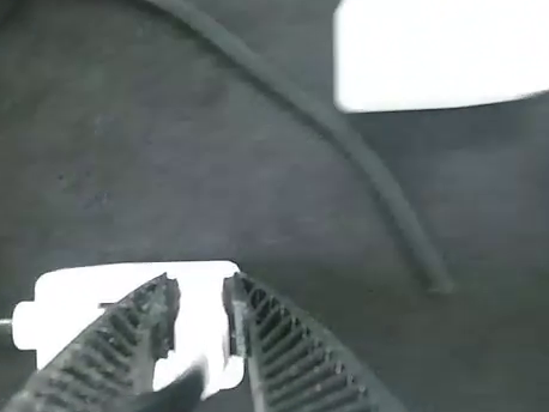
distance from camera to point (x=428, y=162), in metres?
0.156
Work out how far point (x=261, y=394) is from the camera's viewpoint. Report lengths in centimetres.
9.3
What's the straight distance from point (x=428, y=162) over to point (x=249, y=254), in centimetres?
5.6
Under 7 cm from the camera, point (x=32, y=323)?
no
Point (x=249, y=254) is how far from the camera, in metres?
0.153
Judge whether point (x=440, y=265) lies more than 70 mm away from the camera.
yes
